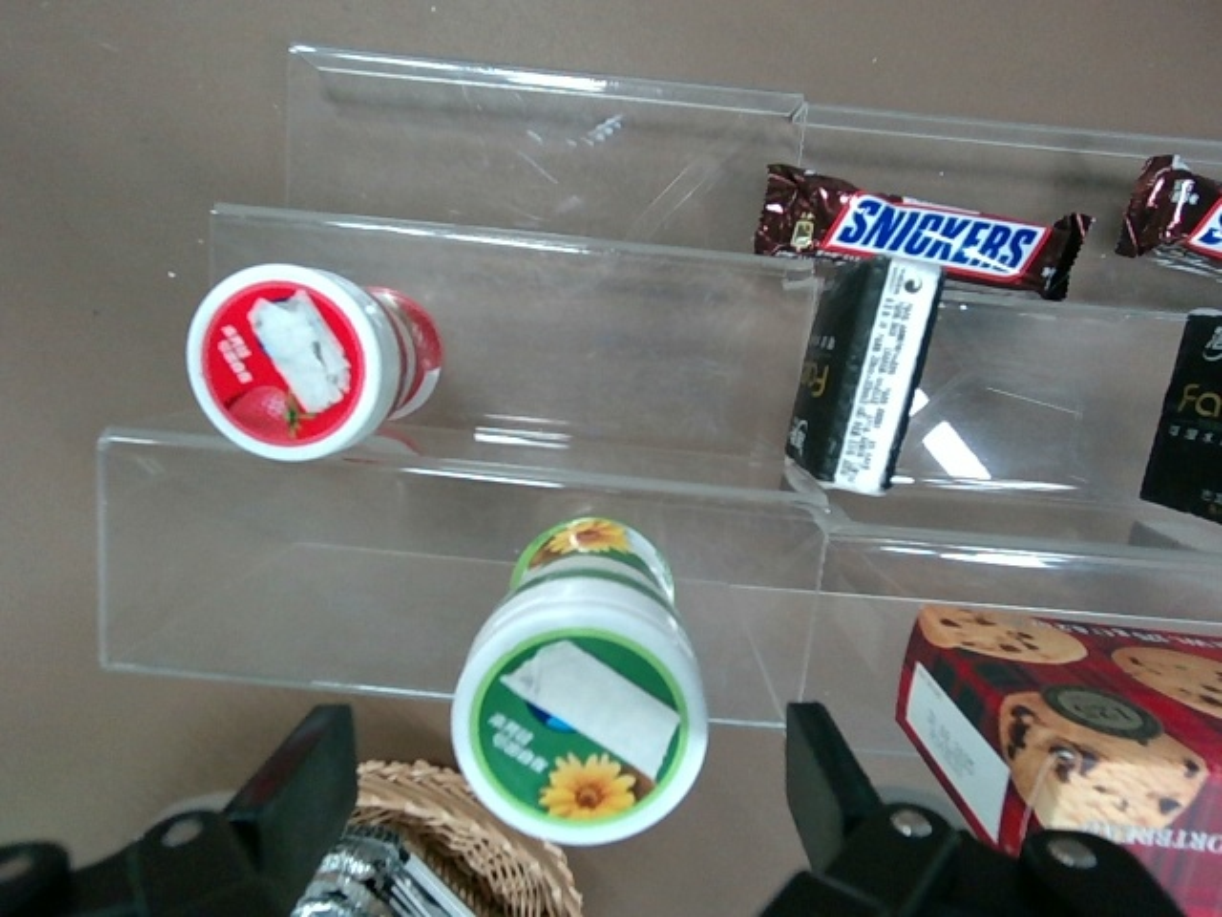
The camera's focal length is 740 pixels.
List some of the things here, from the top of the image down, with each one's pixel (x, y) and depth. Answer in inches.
1. clear acrylic display stand: [426, 140], 14.0 in
2. clear acrylic display stand: [1039, 174], 14.2 in
3. Snickers chocolate bar: [806, 213], 12.7 in
4. Snickers chocolate bar: [1173, 213], 12.6 in
5. clear acrylic display stand: [648, 386], 14.6 in
6. white green gum container: [579, 715], 6.0 in
7. red cookie box: [1028, 723], 6.7 in
8. wicker basket: [497, 870], 15.8 in

